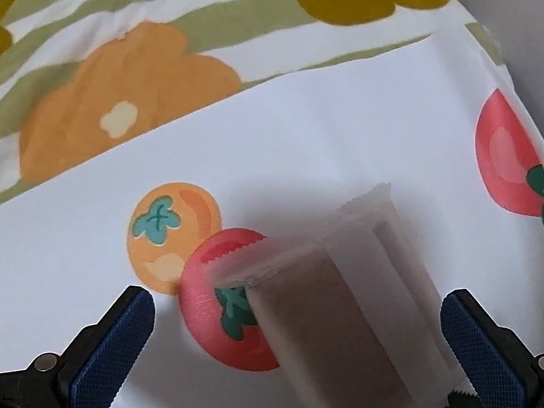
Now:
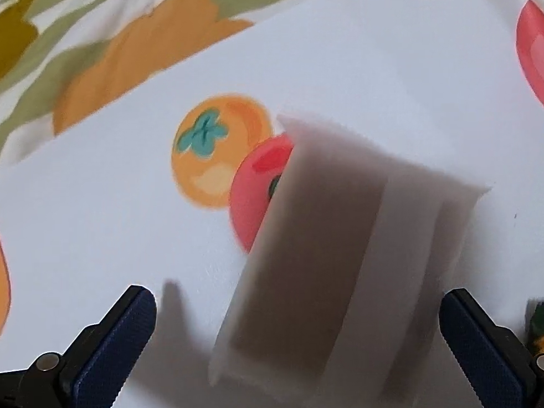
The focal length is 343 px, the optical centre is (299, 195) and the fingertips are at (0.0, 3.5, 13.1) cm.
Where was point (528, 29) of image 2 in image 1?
[490, 120]
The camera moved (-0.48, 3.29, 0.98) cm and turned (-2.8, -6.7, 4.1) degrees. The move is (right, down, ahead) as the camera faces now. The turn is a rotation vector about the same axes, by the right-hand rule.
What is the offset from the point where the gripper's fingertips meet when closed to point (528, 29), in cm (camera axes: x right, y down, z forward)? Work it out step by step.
Match in image 1: (490, 120)
Lens distortion: too large to triangulate
Depth by eye ≈ 13.9 cm
Right of the camera ≈ 12.5 cm
Down from the camera ≈ -9.0 cm
Offset = (right, down, depth) − fingertips = (12.5, -9.0, 13.9) − (0.0, 3.5, 13.1) = (12.5, -12.5, 0.8) cm
Would the fingertips close on that exact spot? no
